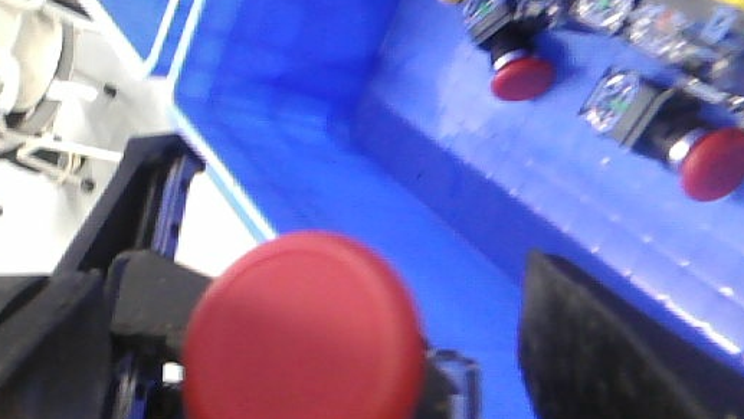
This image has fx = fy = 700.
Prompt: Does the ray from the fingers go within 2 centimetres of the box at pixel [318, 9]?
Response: no

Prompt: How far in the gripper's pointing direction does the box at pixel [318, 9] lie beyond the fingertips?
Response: That'd be 41.9 centimetres.

